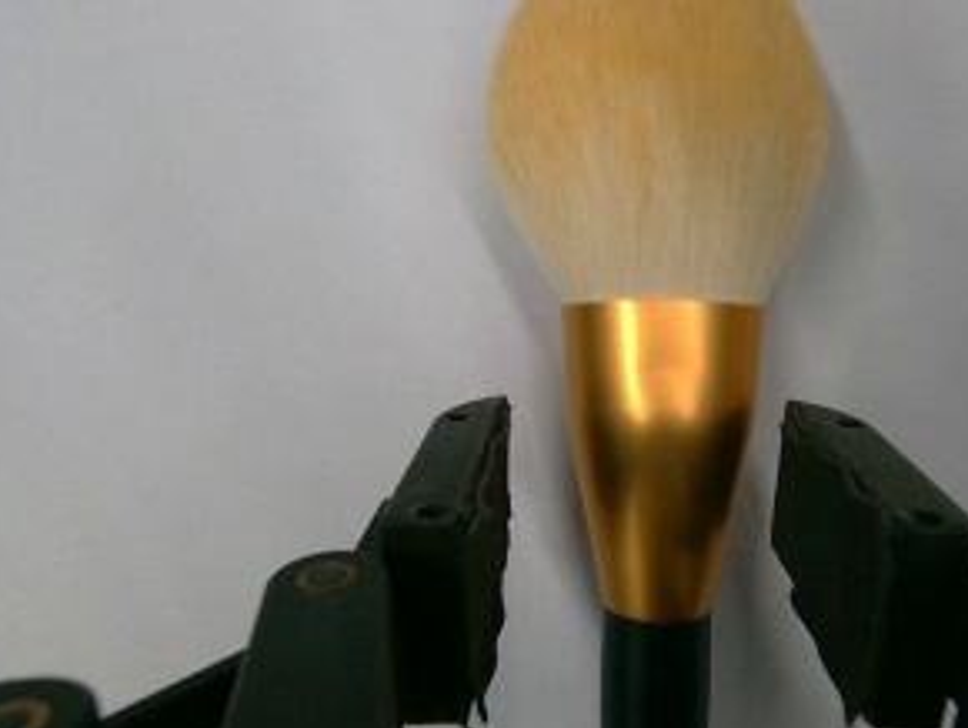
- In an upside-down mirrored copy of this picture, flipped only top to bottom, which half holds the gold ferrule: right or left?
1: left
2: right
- 2
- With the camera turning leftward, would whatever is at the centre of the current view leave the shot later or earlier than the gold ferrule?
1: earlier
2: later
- 2
